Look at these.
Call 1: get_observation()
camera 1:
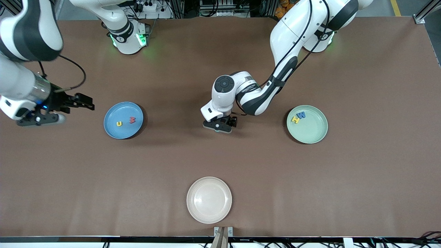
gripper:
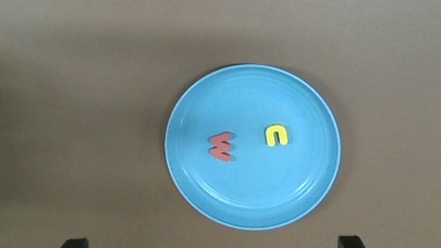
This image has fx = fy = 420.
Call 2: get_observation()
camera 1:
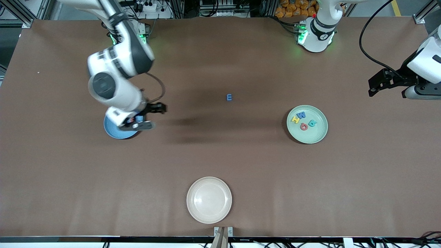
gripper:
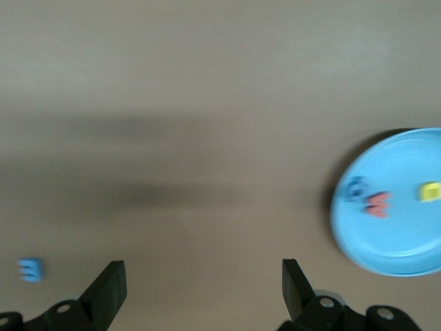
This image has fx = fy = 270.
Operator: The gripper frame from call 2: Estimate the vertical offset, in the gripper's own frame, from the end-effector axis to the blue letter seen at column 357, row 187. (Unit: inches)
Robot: 0.5 inches up
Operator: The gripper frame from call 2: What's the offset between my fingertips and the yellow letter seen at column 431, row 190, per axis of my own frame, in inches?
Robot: 10.9 inches right, 0.4 inches up, 6.6 inches forward
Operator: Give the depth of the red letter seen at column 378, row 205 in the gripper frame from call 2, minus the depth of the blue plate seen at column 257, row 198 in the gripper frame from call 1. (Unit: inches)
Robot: -6.4 inches
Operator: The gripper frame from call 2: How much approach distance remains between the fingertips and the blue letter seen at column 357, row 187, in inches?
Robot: approx. 6.8 inches
